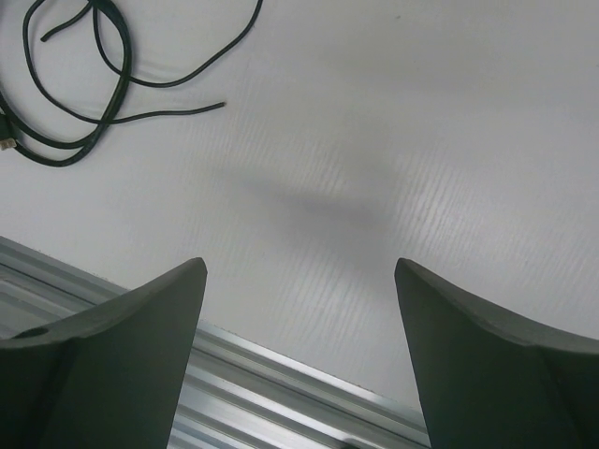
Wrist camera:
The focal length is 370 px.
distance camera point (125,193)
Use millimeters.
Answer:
The depth is 289 millimeters.
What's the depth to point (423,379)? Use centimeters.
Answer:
12 centimeters from the camera.
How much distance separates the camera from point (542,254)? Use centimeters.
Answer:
Around 25 centimeters.
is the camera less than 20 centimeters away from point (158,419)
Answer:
yes
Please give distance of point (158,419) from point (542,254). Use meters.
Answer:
I'd say 0.26 meters.
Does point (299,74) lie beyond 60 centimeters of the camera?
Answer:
no
